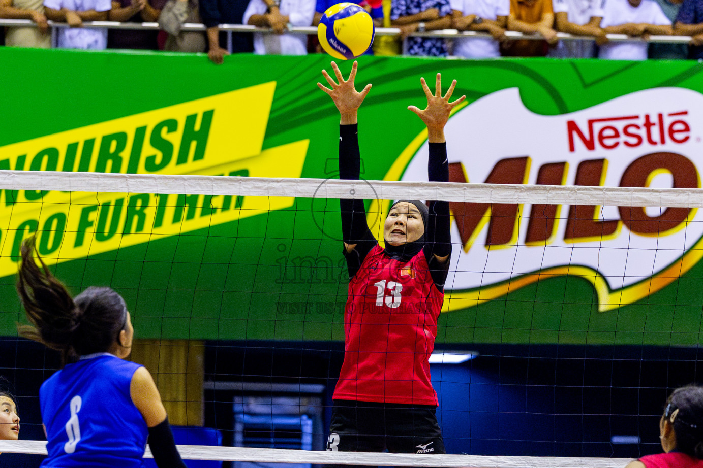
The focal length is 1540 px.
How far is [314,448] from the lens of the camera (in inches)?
750

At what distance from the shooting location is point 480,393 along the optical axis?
19526 millimetres

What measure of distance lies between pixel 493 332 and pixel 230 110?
11.1 ft

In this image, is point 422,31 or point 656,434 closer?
point 422,31

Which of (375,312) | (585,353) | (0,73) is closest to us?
(375,312)

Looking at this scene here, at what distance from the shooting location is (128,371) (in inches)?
208

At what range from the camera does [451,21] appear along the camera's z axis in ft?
51.0

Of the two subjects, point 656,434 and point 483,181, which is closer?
point 483,181

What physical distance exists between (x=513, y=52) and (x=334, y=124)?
87.2 inches

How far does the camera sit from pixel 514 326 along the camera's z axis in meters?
15.2

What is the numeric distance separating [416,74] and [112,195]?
3174mm

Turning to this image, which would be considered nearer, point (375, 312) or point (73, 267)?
point (375, 312)

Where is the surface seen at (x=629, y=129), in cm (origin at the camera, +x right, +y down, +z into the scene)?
(274, -104, 1518)

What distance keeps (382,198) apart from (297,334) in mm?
6752

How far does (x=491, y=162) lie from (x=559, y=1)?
2075mm

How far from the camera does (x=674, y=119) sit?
15153 millimetres

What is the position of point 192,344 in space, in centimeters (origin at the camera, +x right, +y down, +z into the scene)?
(-166, 116, 1606)

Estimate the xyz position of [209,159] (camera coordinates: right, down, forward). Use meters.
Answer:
(-1.38, -0.73, 14.96)

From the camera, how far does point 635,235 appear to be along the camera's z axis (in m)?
15.3

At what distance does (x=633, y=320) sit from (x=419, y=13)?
3.72 metres

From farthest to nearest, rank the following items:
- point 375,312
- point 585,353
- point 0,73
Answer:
point 585,353 > point 0,73 > point 375,312

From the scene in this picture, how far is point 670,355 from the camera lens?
19.2 m

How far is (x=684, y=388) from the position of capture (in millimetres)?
5720
